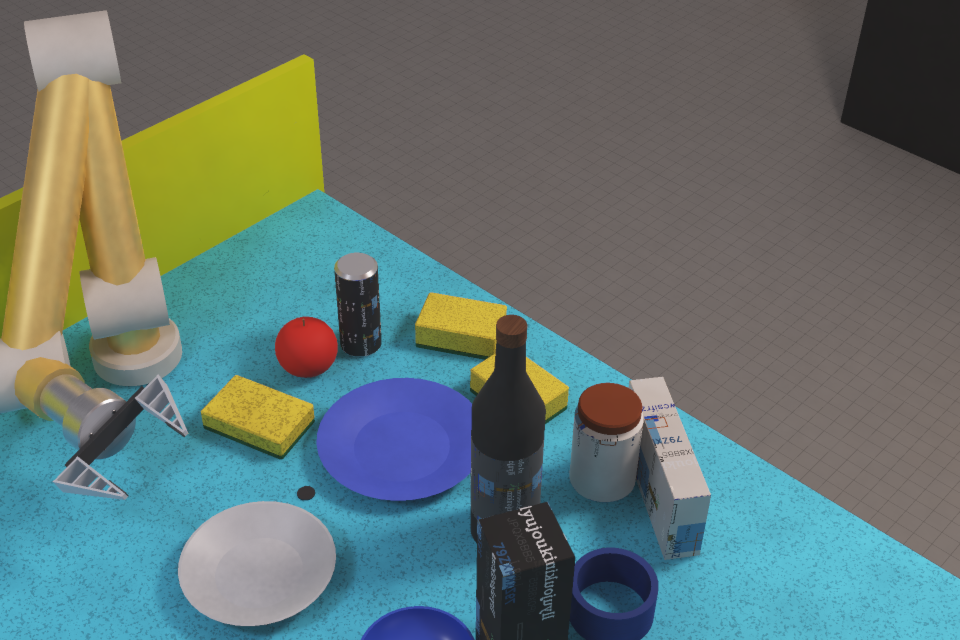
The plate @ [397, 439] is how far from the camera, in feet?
5.1 ft.

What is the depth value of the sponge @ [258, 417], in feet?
5.0 ft.

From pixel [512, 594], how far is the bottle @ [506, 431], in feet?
0.6 ft.

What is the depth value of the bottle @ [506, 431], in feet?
4.2 ft.

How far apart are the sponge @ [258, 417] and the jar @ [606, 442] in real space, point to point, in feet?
1.4 ft.

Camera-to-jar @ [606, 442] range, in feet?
4.6 ft.

